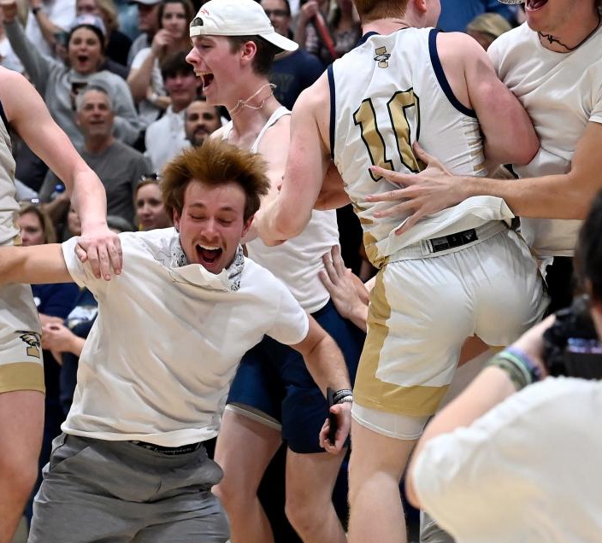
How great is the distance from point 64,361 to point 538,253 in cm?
354

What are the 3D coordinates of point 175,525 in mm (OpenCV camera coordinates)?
(-368, 749, 4191)

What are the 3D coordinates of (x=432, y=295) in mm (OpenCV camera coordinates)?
(347, 65, 3822)

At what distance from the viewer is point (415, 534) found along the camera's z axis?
689cm

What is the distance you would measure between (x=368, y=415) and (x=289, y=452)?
1.04m

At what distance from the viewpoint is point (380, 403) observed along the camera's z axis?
3877mm

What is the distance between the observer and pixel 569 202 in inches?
149

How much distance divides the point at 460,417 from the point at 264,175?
2037mm

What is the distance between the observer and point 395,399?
12.7 ft

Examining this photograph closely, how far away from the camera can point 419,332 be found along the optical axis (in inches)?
151

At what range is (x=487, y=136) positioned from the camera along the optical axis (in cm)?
395

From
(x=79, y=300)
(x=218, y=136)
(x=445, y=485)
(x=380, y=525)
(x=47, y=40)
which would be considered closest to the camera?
(x=445, y=485)

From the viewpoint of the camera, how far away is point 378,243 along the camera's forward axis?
4.02 m

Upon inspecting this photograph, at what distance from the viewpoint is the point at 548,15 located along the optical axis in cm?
381

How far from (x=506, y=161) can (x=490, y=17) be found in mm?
3133

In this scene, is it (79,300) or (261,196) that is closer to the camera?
(261,196)

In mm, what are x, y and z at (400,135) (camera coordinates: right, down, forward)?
(271, -372, 3943)

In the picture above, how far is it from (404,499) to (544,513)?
4786mm

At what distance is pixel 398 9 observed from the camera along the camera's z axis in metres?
4.11

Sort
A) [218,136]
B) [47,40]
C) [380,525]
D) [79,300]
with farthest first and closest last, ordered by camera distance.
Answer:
[47,40] > [79,300] > [218,136] > [380,525]

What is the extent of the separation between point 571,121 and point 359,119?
0.57m

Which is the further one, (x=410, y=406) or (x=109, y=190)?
(x=109, y=190)

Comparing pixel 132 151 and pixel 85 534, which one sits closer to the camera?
pixel 85 534
